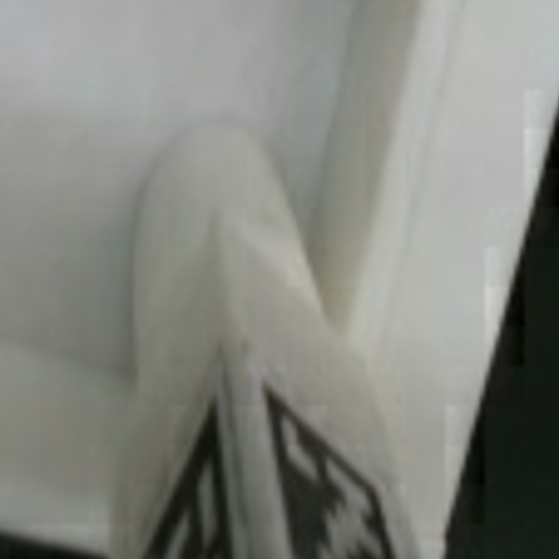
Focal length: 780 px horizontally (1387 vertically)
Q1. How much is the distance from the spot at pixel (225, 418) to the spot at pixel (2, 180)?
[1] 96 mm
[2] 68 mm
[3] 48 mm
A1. [2] 68 mm

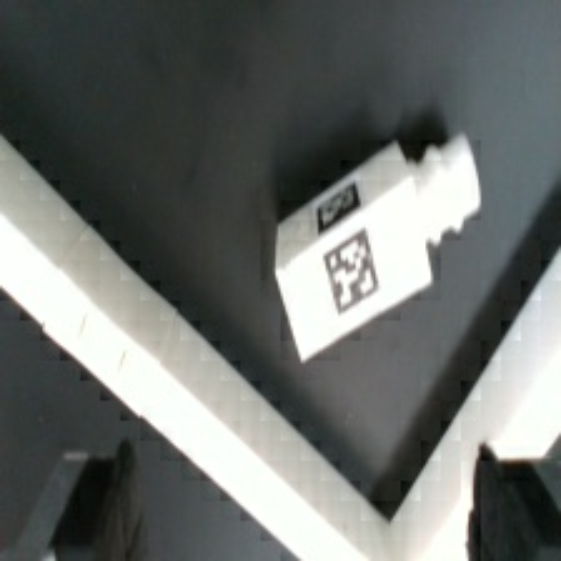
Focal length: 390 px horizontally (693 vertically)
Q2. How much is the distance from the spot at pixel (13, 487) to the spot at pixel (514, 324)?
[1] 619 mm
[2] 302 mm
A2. [2] 302 mm

